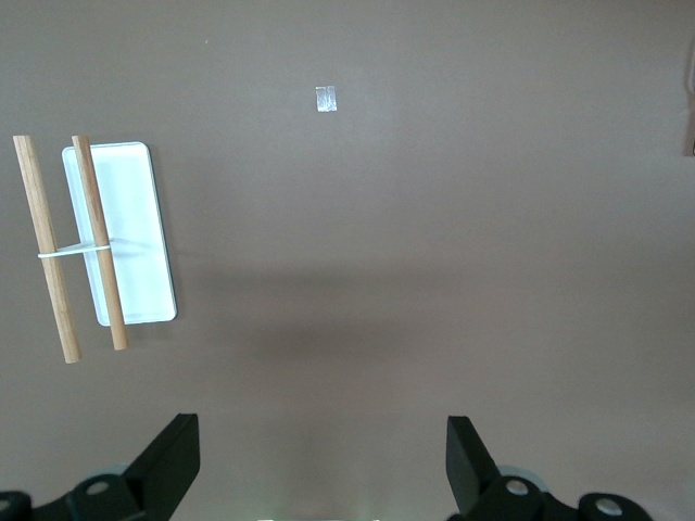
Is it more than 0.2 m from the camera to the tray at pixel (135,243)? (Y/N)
Y.
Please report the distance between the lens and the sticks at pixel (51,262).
0.436 m.
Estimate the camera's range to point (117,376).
0.603 m.
